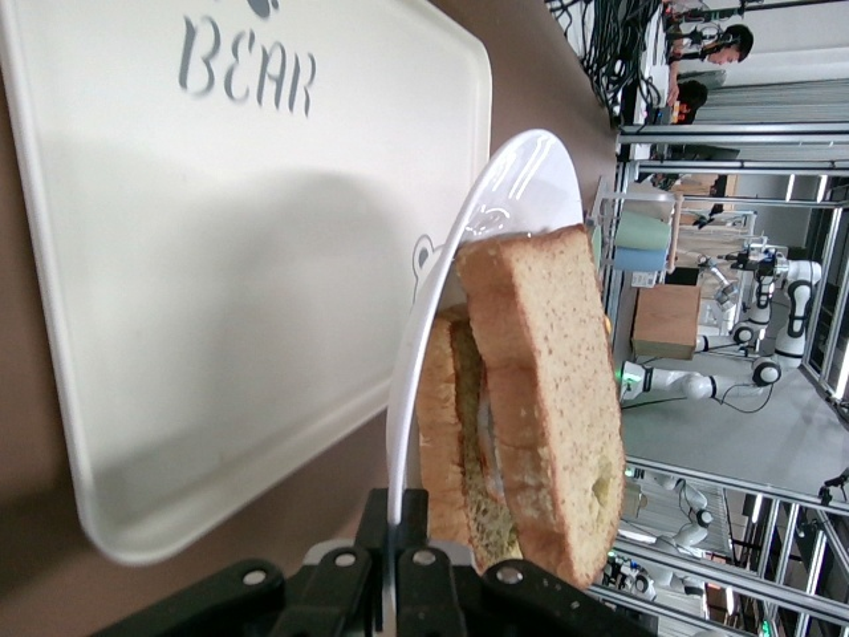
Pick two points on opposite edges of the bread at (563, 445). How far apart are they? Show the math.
Actual size ~ 14.7 cm
Edges: (519, 236), (592, 581)
Size in the image = sqrt((592 - 519)**2 + (581 - 236)**2) = 353 px
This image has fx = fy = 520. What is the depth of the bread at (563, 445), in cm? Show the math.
Distance from the camera = focal length * actual size / size in the image = 520 * 14.7 / 353 = 21.7 cm
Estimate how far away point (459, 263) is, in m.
0.20
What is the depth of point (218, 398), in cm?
23.2
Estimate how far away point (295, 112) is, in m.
0.25
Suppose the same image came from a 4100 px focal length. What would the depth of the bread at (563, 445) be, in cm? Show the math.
Distance from the camera = focal length * actual size / size in the image = 4100 * 14.7 / 353 = 170.7 cm
